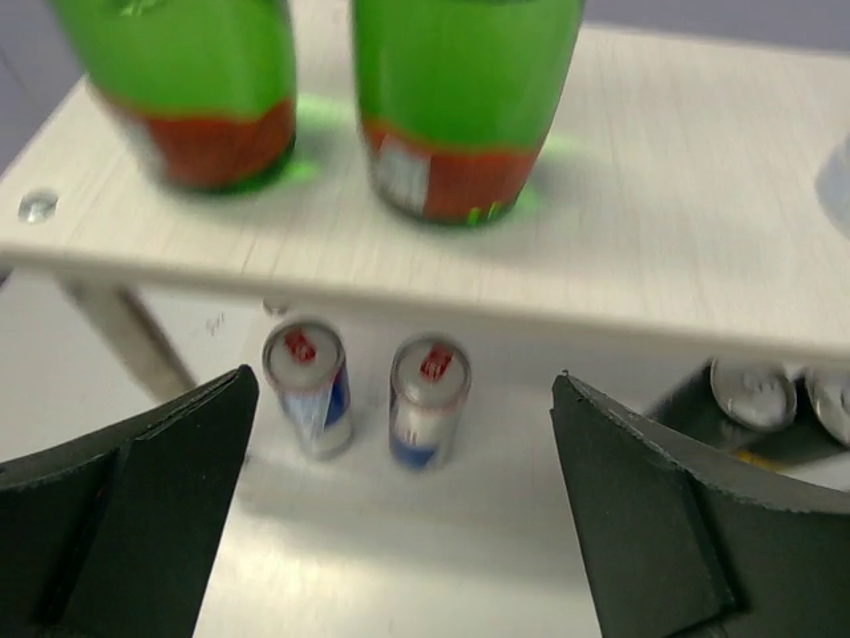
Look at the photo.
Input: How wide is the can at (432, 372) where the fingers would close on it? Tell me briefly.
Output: Roughly 4.8 cm.
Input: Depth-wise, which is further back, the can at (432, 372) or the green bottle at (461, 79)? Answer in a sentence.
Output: That would be the can.
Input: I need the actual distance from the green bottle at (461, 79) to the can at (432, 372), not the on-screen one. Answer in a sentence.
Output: They're about 21.3 cm apart.
